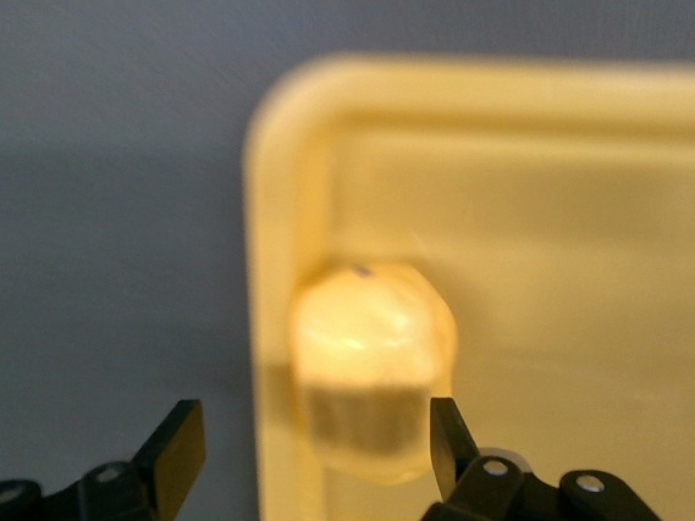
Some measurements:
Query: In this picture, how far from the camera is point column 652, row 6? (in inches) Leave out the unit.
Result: 6.3
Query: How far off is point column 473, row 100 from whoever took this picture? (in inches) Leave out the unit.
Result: 6.3
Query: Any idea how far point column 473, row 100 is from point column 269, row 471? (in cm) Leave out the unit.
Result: 18.1
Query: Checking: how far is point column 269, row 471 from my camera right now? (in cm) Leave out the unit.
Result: 21.8
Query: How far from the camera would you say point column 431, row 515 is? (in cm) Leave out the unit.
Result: 8.7
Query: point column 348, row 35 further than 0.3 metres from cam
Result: No.
